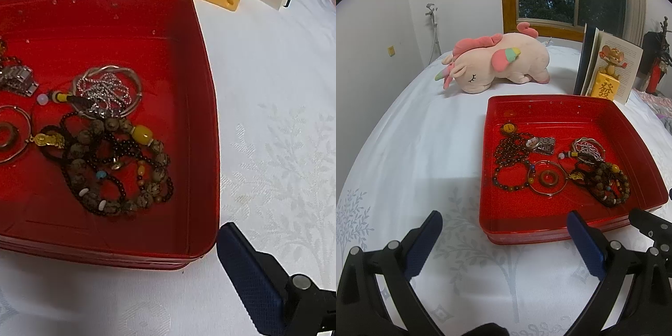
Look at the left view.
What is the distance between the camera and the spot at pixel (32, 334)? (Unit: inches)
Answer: About 5.8in
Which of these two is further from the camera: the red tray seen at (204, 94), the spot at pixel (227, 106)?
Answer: The spot at pixel (227, 106)
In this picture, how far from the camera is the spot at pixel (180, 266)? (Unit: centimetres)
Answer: About 17.3cm
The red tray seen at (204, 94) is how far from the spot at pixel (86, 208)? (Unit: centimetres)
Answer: About 11.5cm
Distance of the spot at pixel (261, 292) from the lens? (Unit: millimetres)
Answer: About 82mm
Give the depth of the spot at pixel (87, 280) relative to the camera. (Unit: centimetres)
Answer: About 17.0cm
